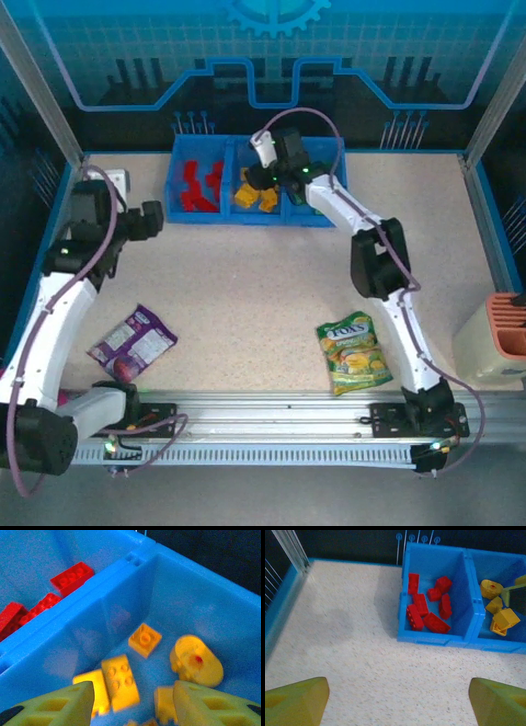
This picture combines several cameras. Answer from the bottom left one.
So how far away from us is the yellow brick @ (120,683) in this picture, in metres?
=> Looks like 0.178m.
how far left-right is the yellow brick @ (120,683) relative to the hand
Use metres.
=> 0.014m to the left, roughly.
